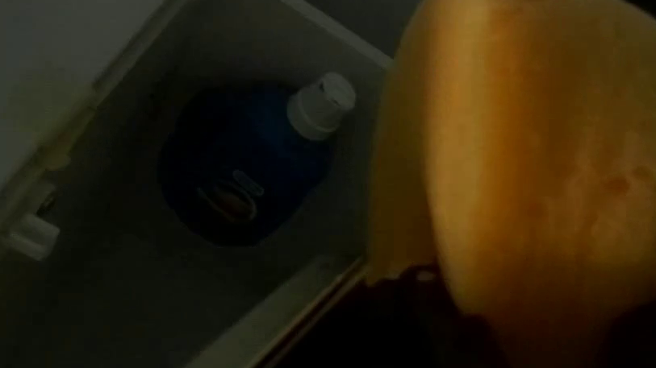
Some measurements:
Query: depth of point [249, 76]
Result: 29 cm
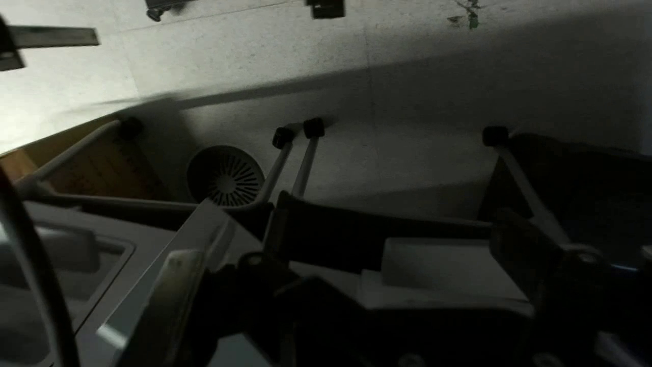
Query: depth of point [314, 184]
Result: 108 cm
